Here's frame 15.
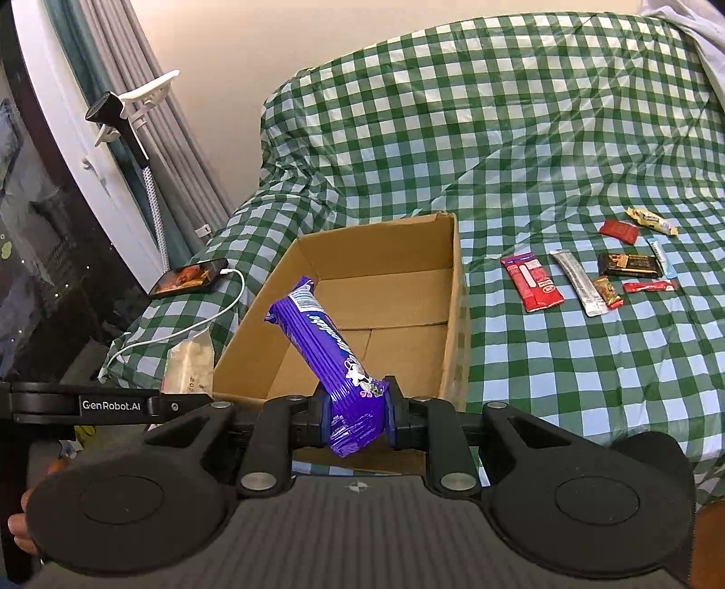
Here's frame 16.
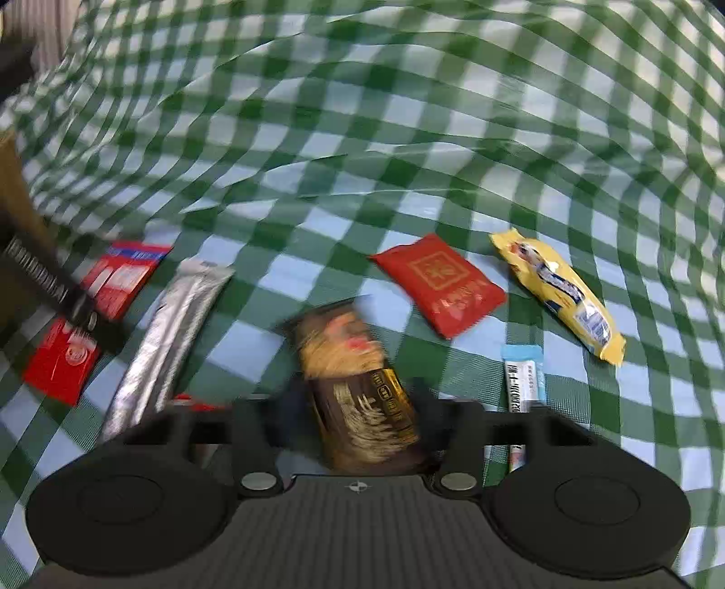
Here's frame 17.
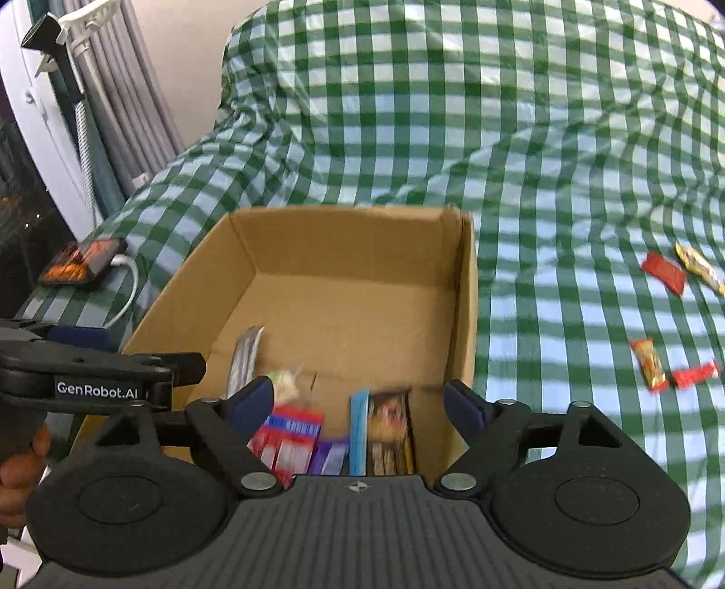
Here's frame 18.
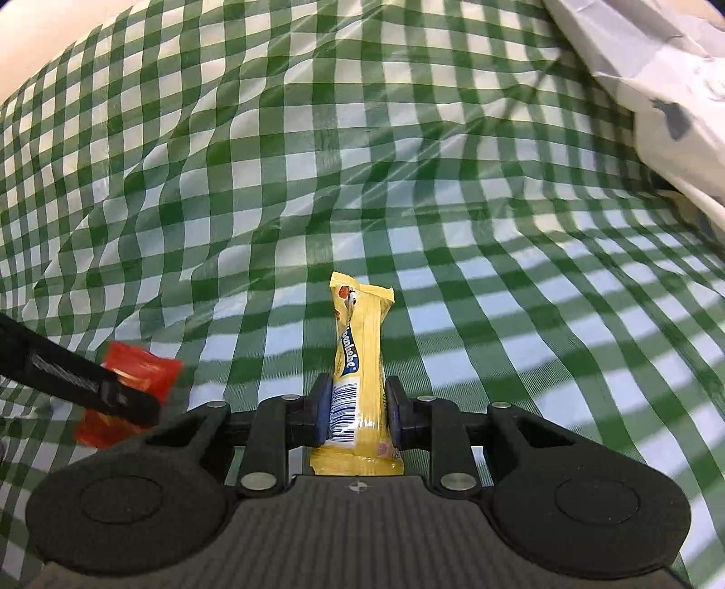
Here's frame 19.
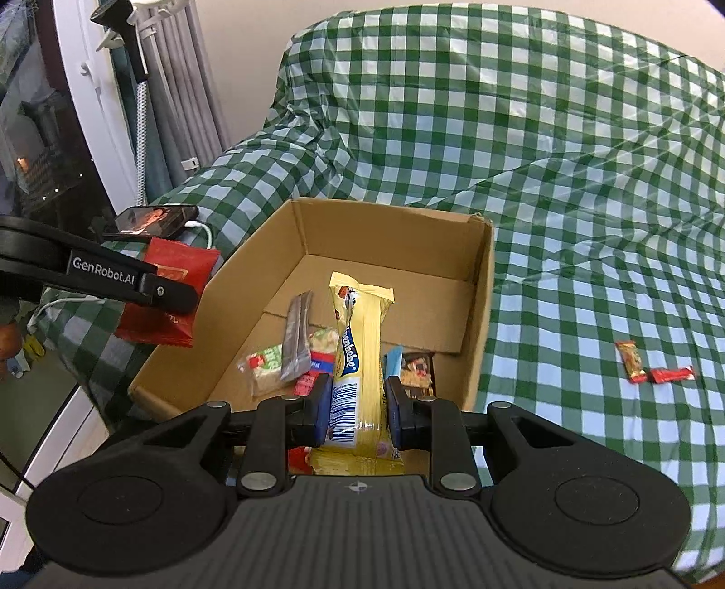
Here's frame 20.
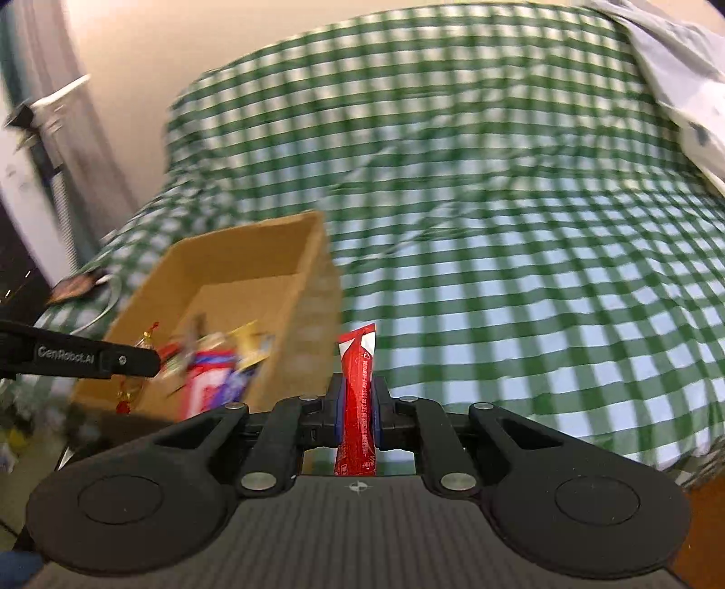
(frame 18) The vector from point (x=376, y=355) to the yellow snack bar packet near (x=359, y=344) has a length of 0.009 m.
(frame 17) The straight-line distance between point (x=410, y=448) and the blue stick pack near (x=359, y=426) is 0.044 m.
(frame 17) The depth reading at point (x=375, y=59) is 0.464 m.
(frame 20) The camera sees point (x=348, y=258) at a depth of 0.583 m.
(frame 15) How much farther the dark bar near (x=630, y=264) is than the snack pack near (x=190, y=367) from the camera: 0.195 m.
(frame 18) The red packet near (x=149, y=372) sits 0.178 m from the camera.
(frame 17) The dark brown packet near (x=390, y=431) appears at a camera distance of 0.253 m.
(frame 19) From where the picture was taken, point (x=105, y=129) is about 0.745 m away.
